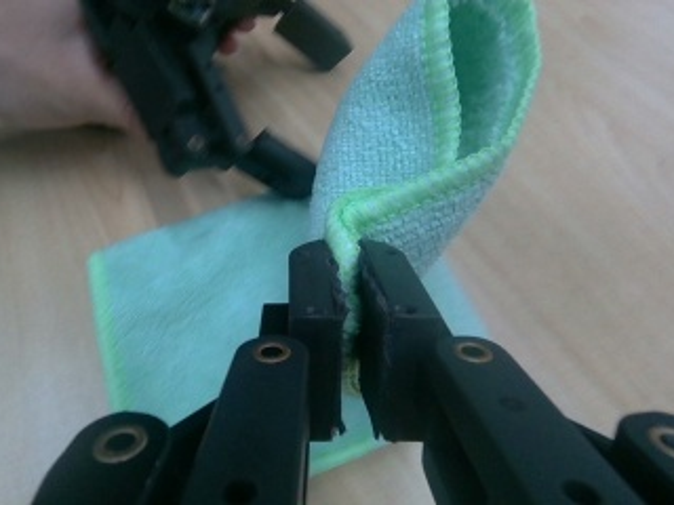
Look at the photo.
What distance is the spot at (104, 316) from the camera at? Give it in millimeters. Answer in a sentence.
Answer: The spot at (104, 316) sits 195mm from the camera.
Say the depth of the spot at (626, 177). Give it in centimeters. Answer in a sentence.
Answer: The spot at (626, 177) sits 22cm from the camera.
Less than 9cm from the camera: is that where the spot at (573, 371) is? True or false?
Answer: false
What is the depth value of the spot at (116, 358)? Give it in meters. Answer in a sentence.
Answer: From where the picture was taken, the spot at (116, 358) is about 0.19m away.
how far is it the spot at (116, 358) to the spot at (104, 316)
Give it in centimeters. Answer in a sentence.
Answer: The distance from the spot at (116, 358) to the spot at (104, 316) is 2cm.
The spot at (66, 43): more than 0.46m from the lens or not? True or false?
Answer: false
